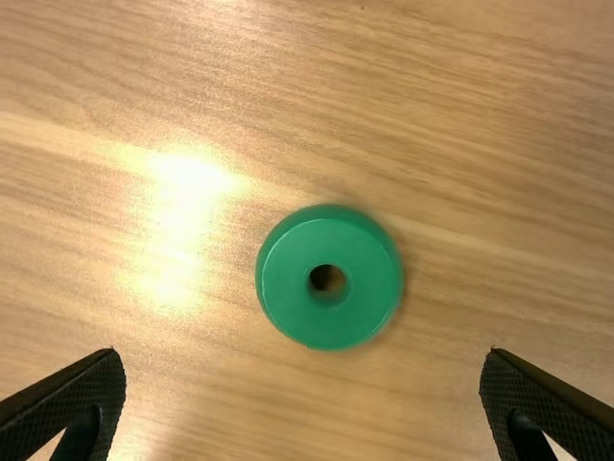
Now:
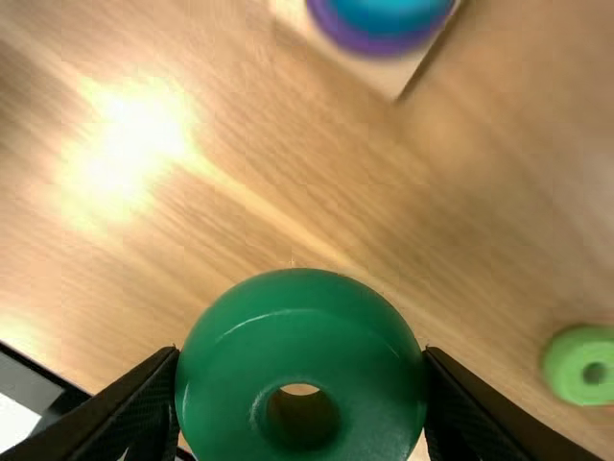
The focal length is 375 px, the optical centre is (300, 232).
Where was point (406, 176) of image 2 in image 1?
[394, 50]
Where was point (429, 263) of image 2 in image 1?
[486, 167]
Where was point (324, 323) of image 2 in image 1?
moved
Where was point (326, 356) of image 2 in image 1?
moved
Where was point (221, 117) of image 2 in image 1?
[117, 80]
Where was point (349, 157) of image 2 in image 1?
[301, 58]
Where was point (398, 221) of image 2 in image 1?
[411, 121]
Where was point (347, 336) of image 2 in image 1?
moved
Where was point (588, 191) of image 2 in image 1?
out of view
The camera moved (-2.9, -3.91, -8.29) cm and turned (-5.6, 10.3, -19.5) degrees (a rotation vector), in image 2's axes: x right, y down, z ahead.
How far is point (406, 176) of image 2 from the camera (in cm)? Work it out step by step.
Same point in image 1: (394, 50)
Lens distortion: small
Without the rotation = (394, 50) rotated by (5.6, -10.3, 19.5) degrees = (390, 44)
Parallax in y = 44 - 176 = -132 px
Pixels from centre = 44 - 232 = -188 px
Depth = (focal length * move down - pixels from centre * move ahead) / parallax = (375 * (-3.91) - (-188) * (-8.29)) / (-132) = (-1466.25 - 1558.52) / (-132) = -3024.77 / (-132) = 22.9 cm
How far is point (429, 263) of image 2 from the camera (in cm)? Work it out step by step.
Same point in image 1: (486, 167)
Lens distortion: small
Without the rotation = (486, 167) rotated by (5.6, -10.3, 19.5) degrees = (427, 187)
Parallax in y = 187 - 263 = -76 px
Pixels from centre = 187 - 232 = -45 px
Depth = (focal length * move down - pixels from centre * move ahead) / parallax = (375 * (-3.91) - (-45) * (-8.29)) / (-76) = (-1466.25 - 373.05) / (-76) = -1839.3 / (-76) = 24.2 cm
